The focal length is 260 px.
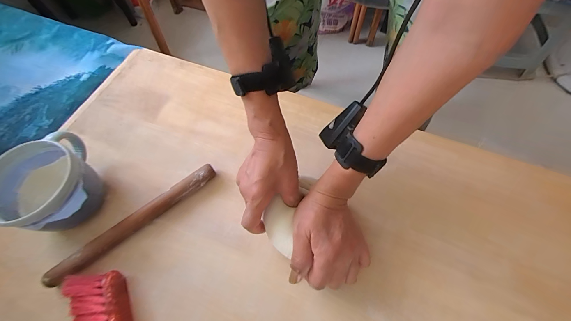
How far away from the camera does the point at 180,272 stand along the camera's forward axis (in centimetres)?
36.4

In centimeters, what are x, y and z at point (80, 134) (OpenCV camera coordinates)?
(-37.8, -4.8, 47.8)

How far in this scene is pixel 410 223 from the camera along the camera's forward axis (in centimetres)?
38.5

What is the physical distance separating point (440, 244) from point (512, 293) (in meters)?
0.10

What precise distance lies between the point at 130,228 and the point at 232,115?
248 millimetres

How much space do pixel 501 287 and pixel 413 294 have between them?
113 millimetres

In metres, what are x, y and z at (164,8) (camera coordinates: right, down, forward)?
(-0.596, -0.750, 1.274)

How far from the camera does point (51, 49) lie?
2.022ft

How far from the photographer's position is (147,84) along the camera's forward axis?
53.4cm

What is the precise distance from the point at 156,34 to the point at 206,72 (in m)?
0.66

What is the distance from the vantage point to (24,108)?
1.740 feet

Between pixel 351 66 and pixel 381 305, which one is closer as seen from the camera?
pixel 381 305

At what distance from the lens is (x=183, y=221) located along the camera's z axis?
1.293ft

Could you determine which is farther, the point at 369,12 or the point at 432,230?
the point at 369,12

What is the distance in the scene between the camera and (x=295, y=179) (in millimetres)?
335

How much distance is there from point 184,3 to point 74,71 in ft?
3.06

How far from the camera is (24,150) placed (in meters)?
0.37

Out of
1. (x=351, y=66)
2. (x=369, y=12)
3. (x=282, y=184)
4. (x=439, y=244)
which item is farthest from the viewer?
(x=351, y=66)

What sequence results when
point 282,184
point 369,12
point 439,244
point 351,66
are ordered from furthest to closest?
point 351,66, point 369,12, point 439,244, point 282,184

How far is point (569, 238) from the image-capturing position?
353mm

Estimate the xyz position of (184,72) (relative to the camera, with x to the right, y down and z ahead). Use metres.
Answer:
(-0.210, -0.185, 0.541)

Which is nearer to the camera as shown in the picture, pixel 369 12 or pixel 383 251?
pixel 383 251
